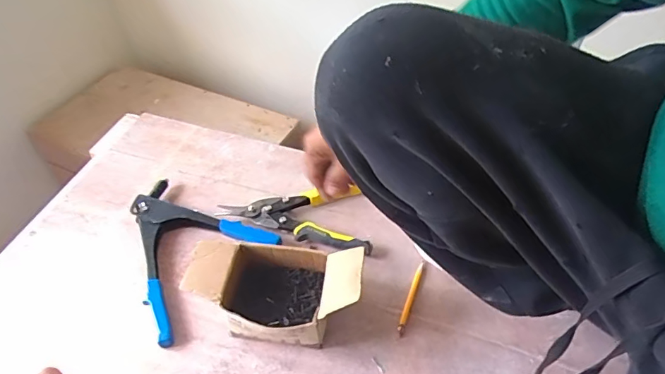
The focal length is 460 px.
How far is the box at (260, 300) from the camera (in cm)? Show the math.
Edges: (178, 285), (360, 296)
Real size parallel to the image plane ≈ 23.3 cm
Apparent size = √((360 - 178)² + (296 - 285)²) = 182 px
Distance from the camera = focal length · real size / apparent size = 460 · 23.3 / 182 = 58.9 cm
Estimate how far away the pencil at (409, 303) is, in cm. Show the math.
Edges: (423, 261), (398, 335)
Real size parallel to the image plane ≈ 10.8 cm
Apparent size = √((423 - 398)² + (335 - 261)²) = 78 px
Distance from the camera = focal length · real size / apparent size = 460 · 10.8 / 78 = 63.7 cm
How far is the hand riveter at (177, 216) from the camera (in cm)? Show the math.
Edges: (159, 346), (277, 235)
Real size parallel to the image plane ≈ 24.5 cm
Apparent size = √((277 - 159)² + (346 - 235)²) = 162 px
Distance from the camera = focal length · real size / apparent size = 460 · 24.5 / 162 = 69.6 cm
